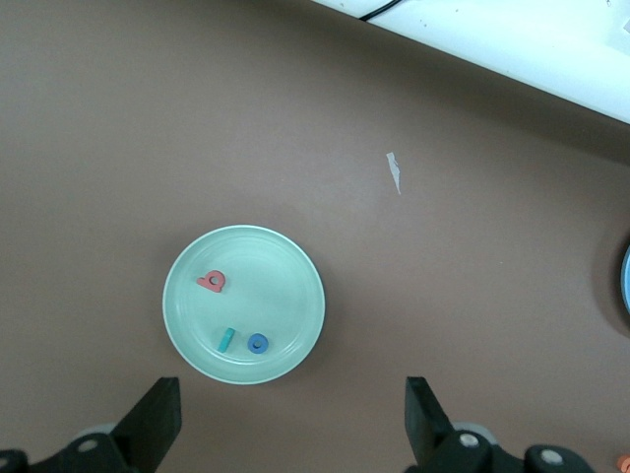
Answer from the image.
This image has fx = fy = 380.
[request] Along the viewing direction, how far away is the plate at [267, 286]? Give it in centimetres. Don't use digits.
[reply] forty-nine centimetres
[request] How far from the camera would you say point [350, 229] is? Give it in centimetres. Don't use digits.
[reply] forty-nine centimetres
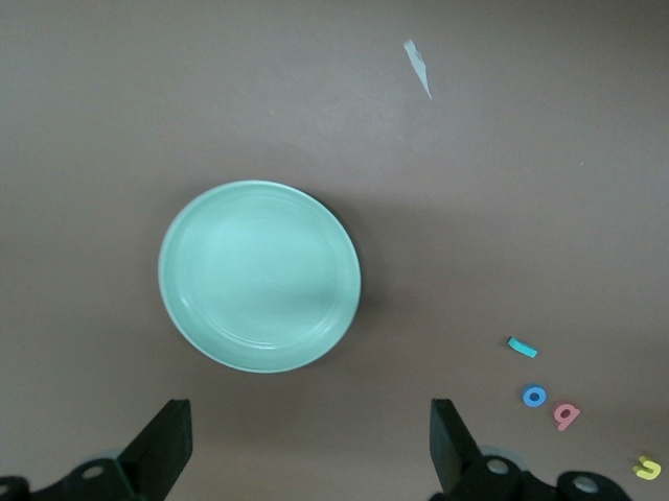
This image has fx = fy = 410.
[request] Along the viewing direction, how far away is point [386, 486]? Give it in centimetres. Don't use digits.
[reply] forty-nine centimetres
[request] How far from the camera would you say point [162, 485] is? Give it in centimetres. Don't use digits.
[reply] thirteen centimetres
